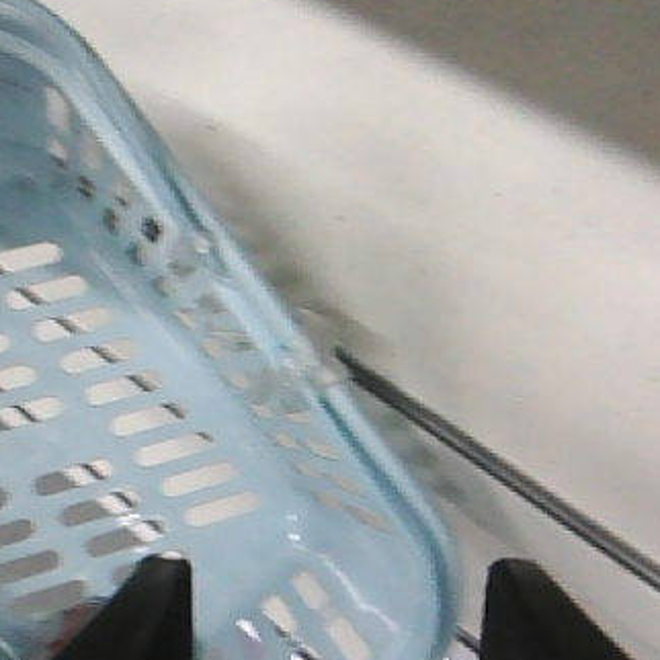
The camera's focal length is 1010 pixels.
The basket lies ahead of the gripper tips, along the gripper axis, by thirty centimetres.
The left-right offset of the basket with respect to the end effector is twelve centimetres left.
